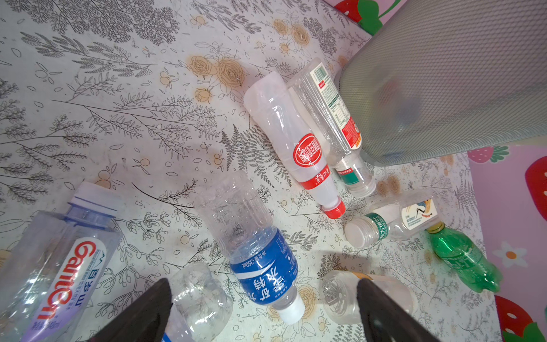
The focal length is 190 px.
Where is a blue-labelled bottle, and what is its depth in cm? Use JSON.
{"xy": [234, 214], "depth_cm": 24.1}
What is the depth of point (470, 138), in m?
0.240
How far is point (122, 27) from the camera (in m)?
0.222
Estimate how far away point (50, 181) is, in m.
0.174
